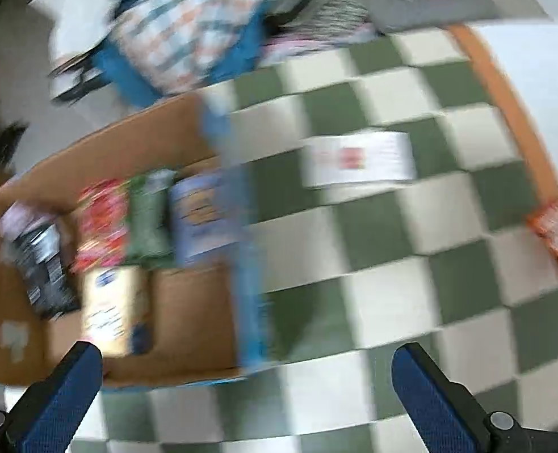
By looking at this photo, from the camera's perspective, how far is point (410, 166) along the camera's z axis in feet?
1.135

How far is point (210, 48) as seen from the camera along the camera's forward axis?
2.639 feet

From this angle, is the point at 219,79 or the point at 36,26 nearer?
the point at 219,79

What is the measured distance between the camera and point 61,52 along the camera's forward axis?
35.95 inches

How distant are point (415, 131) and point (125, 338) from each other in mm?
371

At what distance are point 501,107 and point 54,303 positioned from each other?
590mm

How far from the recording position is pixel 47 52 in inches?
69.25

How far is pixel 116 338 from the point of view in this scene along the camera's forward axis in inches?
12.07

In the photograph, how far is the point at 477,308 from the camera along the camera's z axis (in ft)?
0.965

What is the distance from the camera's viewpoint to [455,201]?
326 mm

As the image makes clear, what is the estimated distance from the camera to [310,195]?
36.1cm

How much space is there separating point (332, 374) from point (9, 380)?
1.217 feet

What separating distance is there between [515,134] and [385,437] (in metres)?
0.354

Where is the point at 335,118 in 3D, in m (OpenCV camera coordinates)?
(0.064, -0.121, 0.379)

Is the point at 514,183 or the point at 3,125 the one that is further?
the point at 3,125

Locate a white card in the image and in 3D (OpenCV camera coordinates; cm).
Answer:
(356,157), at (8.2, -7.2, 35.8)

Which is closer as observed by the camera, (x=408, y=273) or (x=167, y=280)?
(x=408, y=273)

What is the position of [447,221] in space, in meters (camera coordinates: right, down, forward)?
(0.169, -0.007, 0.323)
